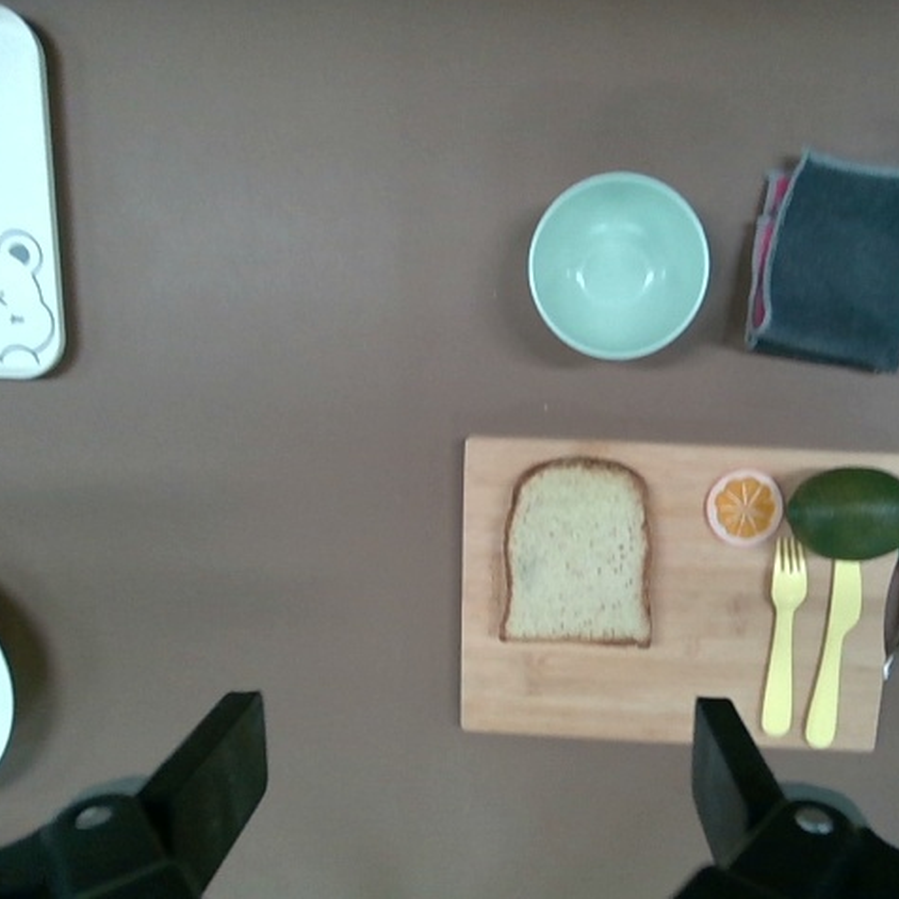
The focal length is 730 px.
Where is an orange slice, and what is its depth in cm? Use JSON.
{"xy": [745, 504], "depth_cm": 54.1}
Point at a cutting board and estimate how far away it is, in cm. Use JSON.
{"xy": [711, 611], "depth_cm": 56.0}
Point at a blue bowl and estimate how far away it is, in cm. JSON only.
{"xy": [619, 249], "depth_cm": 52.1}
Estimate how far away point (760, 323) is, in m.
0.502
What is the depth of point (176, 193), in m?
0.547
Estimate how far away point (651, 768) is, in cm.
59.4
